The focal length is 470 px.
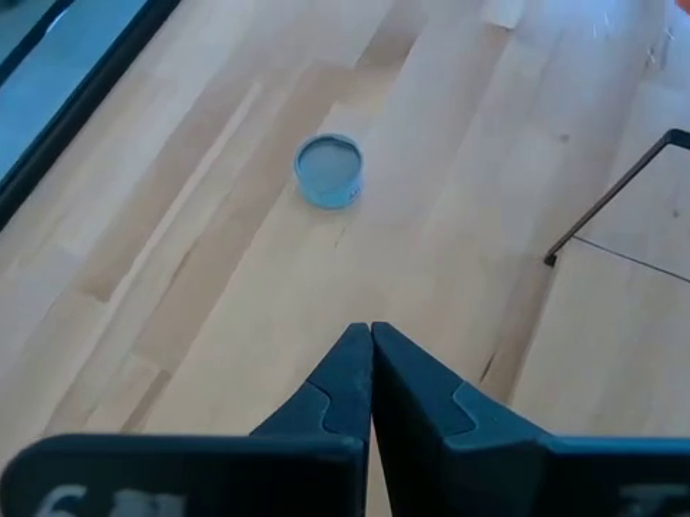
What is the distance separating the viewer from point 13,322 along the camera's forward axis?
41.7 cm

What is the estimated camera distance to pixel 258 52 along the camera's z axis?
53.0 cm

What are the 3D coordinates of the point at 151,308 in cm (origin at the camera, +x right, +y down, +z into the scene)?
(-17.9, 4.6, 42.0)

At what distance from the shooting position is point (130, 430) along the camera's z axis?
0.382 m

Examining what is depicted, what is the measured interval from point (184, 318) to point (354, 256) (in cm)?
16.5

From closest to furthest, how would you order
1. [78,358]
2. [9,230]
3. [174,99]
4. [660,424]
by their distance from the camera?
[660,424], [78,358], [9,230], [174,99]

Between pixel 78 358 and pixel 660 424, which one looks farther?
pixel 78 358

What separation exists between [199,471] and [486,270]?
41.7 cm

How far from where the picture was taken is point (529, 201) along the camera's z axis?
453 millimetres

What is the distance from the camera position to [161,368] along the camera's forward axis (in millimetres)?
400

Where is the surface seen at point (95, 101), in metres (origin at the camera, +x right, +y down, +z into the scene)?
(-0.279, -0.176, 0.505)

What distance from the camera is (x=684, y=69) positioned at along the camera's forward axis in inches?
20.00

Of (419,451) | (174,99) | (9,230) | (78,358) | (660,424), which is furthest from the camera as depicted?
(174,99)

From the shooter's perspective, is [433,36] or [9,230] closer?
[9,230]

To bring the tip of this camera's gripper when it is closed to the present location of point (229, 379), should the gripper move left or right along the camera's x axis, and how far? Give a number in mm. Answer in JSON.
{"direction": "left", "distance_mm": 105}

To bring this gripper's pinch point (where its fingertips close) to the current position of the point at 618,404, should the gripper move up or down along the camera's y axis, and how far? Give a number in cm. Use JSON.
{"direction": "down", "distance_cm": 8.5}

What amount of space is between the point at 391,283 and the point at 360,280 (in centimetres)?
2.9

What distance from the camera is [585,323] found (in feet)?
1.188

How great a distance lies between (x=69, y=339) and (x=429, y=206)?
357 mm

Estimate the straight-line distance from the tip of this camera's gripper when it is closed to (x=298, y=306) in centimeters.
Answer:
31.3

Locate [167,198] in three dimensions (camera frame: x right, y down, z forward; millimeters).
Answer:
(-180, -60, 462)

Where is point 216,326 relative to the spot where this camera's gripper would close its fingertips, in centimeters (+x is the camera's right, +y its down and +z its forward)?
(-12.1, 4.1, 30.3)

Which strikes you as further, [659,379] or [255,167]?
[255,167]

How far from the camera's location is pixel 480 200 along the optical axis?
0.455 meters

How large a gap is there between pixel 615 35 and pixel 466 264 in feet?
1.083

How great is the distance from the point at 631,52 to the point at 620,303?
0.315 meters

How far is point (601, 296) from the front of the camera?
0.370 m
